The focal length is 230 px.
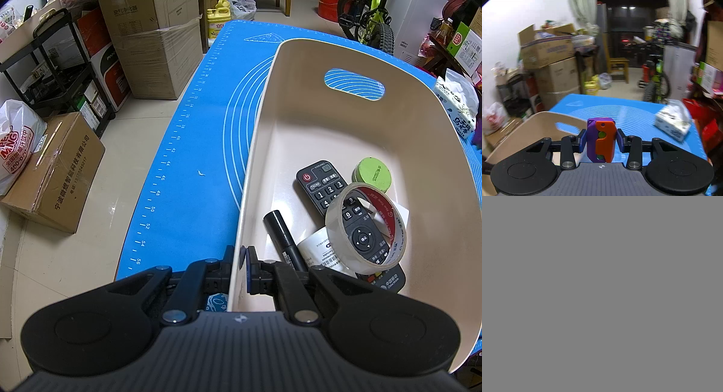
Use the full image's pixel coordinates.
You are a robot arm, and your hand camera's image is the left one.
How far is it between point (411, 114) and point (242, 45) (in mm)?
350

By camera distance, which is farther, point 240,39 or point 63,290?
point 63,290

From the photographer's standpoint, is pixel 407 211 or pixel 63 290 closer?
pixel 407 211

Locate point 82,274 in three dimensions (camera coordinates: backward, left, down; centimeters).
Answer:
(-62.2, 57.5, 27.8)

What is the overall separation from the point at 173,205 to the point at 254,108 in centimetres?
17.7

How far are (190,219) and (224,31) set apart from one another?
0.451 metres

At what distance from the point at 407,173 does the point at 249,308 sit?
26.0 centimetres

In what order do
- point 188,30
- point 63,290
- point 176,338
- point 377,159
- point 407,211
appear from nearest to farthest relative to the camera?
point 176,338, point 407,211, point 377,159, point 63,290, point 188,30

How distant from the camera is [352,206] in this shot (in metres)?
0.206

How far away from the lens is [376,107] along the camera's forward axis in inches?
9.60

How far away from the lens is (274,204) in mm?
242

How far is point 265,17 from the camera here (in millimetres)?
1428

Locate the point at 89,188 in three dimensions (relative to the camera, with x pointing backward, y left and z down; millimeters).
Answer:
(-749, 616, -36)

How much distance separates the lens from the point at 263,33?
416mm

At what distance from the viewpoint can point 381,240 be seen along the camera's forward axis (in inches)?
7.50

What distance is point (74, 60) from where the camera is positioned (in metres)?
0.593

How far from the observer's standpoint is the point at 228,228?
0.760 ft

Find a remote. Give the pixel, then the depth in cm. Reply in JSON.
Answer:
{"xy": [326, 184], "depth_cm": 23.3}
